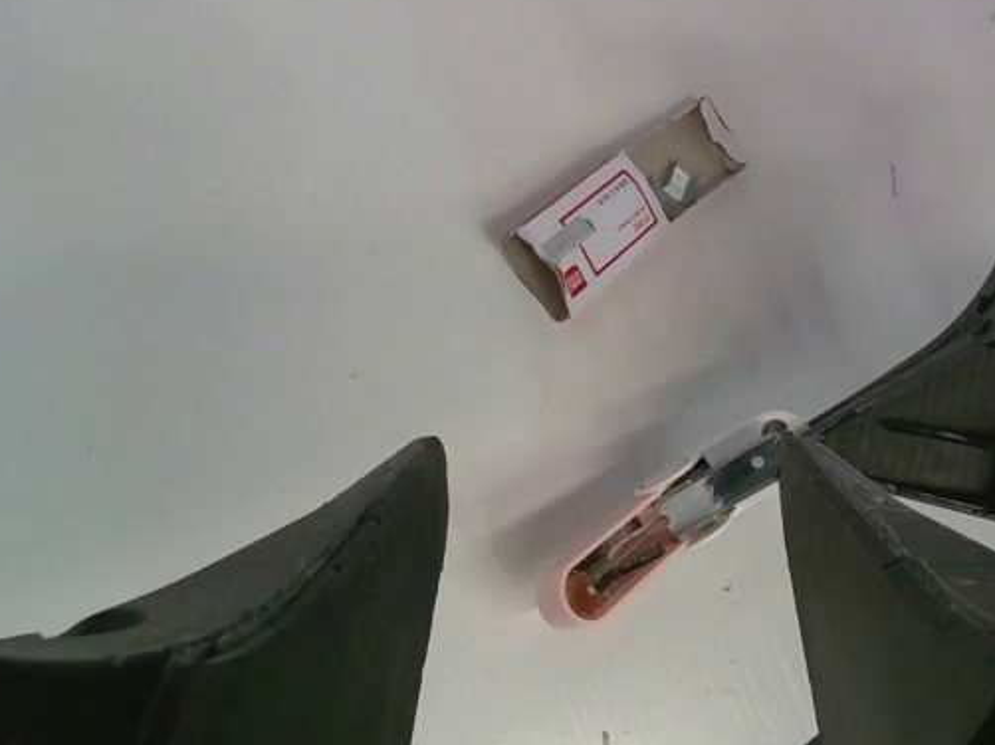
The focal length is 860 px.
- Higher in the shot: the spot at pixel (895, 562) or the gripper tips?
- The gripper tips
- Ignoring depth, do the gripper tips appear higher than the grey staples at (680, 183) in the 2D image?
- No
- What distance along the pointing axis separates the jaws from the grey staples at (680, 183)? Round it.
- 0.22 m
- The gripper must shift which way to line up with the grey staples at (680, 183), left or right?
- Right
